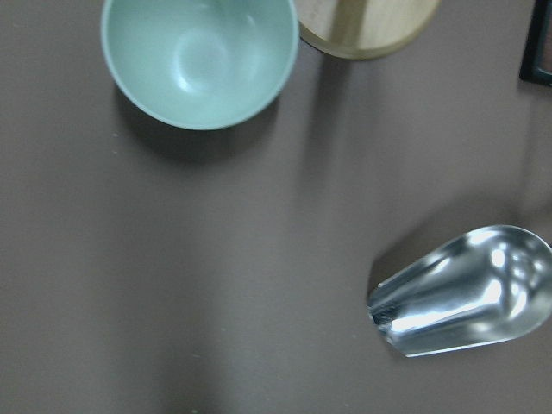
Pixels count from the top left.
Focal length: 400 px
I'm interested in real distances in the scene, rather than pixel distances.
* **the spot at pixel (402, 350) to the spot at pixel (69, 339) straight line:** 28.4 centimeters
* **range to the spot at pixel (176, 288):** 33.9 centimeters
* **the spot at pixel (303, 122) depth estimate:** 34.0 centimeters
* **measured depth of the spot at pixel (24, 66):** 32.1 centimeters
